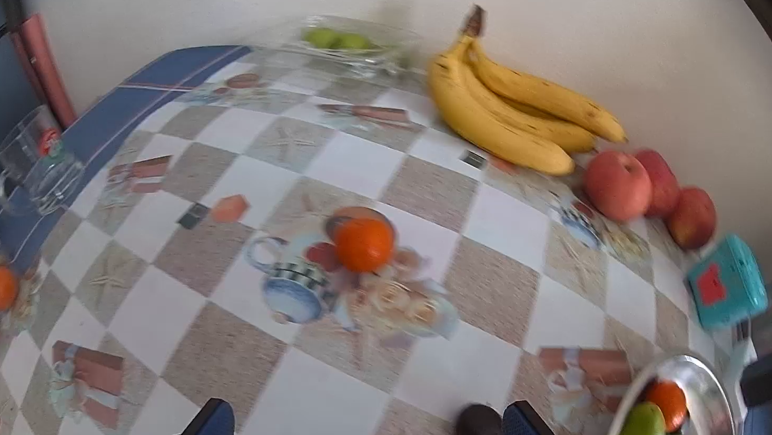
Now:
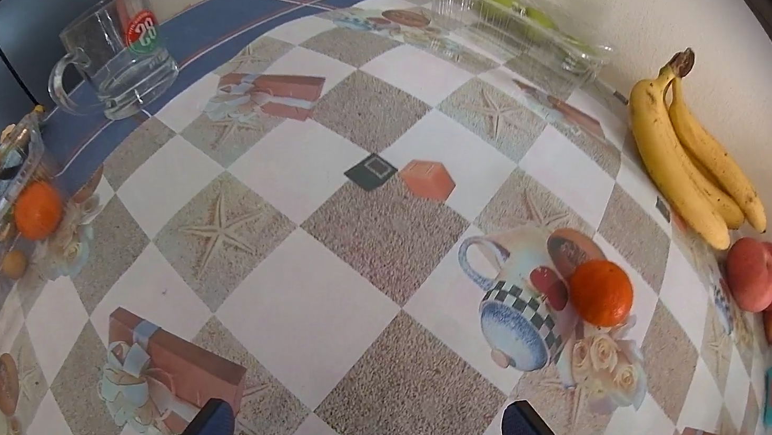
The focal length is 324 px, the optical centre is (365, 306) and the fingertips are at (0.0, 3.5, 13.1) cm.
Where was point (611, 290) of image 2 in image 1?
[356, 240]
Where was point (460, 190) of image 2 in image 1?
[252, 208]
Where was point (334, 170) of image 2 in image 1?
[171, 221]
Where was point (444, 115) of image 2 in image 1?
[247, 157]
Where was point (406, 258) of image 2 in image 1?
[211, 266]
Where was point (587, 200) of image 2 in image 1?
[370, 179]
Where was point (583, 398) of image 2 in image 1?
[371, 337]
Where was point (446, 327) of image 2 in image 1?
[238, 304]
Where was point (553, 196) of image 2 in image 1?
[332, 188]
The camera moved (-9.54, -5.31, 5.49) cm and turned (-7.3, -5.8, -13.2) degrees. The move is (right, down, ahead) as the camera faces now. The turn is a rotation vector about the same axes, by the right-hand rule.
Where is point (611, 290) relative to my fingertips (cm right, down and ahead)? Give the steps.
Same point in image 1: (356, 240)
Lens distortion: too large to triangulate
Depth: about 12.5 cm
Right of the camera: about 12.1 cm
Down from the camera: about -0.7 cm
From the fingertips = (right, down, depth) - fingertips = (12.1, -0.7, 12.5) - (0.0, 3.5, 13.1) = (12.1, -4.2, -0.6) cm
Between the fingers? no
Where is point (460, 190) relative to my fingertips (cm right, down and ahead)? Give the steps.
Same point in image 1: (252, 208)
Lens distortion: too large to triangulate
Depth: about 17.0 cm
Right of the camera: about 5.4 cm
Down from the camera: about -6.6 cm
From the fingertips = (right, down, depth) - fingertips = (5.4, -6.6, 17.0) - (0.0, 3.5, 13.1) = (5.4, -10.1, 3.9) cm
Between the fingers? no
